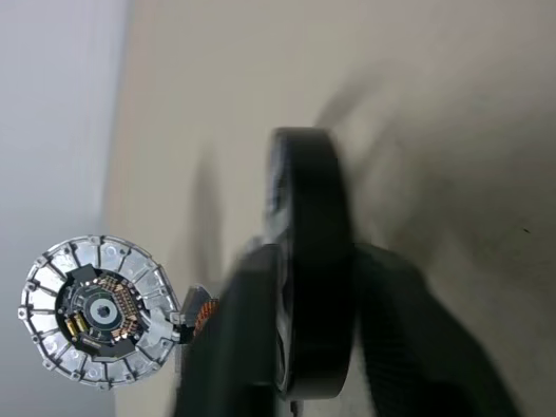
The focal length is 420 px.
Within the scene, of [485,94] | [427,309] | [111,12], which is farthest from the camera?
[111,12]

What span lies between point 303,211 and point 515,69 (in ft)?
0.191

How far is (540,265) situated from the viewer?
0.090 meters

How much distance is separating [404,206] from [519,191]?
0.113ft

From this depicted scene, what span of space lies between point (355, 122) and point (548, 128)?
65 millimetres

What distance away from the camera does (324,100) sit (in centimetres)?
16.1

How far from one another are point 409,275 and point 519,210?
3.5cm

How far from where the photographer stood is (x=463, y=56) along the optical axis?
0.351 ft

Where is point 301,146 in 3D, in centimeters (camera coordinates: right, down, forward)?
(0.6, -1.6, 11.0)

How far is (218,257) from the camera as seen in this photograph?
26.4 centimetres

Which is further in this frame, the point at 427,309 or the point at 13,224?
the point at 13,224

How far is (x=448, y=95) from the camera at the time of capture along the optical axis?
111 mm

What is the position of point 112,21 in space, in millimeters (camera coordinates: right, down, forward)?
(-240, -271, 593)

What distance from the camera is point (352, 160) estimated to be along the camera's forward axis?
5.74 inches

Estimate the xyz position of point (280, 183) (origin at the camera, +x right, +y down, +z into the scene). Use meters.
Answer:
(0.001, -0.007, 0.114)

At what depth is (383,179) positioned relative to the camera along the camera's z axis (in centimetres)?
13.2

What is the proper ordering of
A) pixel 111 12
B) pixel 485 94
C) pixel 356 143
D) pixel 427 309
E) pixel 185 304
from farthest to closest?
pixel 111 12
pixel 185 304
pixel 356 143
pixel 485 94
pixel 427 309

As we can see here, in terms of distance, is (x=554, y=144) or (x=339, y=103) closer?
(x=554, y=144)

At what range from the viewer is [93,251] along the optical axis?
229mm

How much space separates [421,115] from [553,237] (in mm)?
48

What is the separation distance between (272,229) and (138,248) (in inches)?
5.25

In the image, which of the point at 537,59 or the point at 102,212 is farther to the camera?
the point at 102,212

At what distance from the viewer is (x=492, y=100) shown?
3.96 inches
